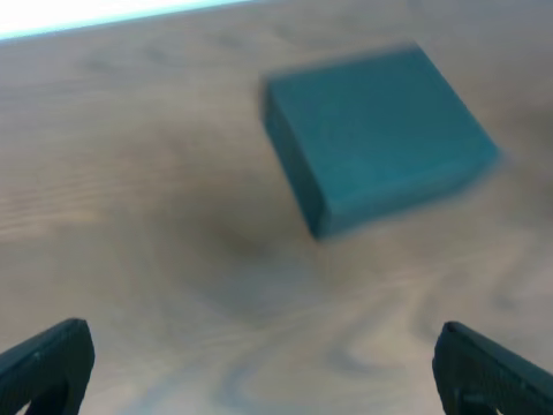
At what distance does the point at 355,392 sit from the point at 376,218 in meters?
0.173

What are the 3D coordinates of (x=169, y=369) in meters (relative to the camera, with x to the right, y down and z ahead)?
(-0.100, 0.152, 0.345)

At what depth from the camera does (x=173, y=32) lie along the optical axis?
57.0 centimetres

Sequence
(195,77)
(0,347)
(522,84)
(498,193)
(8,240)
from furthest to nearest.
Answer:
1. (522,84)
2. (195,77)
3. (498,193)
4. (8,240)
5. (0,347)

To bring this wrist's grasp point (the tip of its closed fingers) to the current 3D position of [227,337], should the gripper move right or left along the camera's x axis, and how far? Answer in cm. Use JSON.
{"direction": "left", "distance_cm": 4.3}

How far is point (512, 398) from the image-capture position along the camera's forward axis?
6.8 centimetres

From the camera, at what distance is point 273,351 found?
0.361 m

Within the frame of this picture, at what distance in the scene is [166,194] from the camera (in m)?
0.434

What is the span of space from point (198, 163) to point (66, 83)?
0.234 meters

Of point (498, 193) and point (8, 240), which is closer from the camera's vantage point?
point (8, 240)

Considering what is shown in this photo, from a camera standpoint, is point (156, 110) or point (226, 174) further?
point (156, 110)

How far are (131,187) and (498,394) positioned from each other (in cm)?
42.4

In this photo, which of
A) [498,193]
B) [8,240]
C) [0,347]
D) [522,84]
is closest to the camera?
[0,347]

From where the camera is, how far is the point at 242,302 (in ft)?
1.248

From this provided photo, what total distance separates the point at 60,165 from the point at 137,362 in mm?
256

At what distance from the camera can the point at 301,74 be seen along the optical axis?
1.398 feet

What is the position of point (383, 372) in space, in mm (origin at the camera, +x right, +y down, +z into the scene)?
(101, 158, 359)

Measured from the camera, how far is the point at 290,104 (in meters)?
0.403

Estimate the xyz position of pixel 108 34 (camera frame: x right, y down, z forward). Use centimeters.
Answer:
(-25.7, -26.5, 55.9)

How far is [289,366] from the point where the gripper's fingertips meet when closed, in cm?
28.6

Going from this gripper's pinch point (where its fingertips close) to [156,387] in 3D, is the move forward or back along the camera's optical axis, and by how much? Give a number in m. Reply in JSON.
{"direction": "forward", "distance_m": 0.242}

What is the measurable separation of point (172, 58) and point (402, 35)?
36.5 cm

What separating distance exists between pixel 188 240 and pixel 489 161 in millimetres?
324

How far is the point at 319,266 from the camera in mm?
406

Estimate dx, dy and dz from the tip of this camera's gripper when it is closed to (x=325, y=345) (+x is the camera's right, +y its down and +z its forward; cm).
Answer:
(5.2, 10.1, 27.2)

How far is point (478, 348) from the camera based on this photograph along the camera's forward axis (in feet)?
0.259
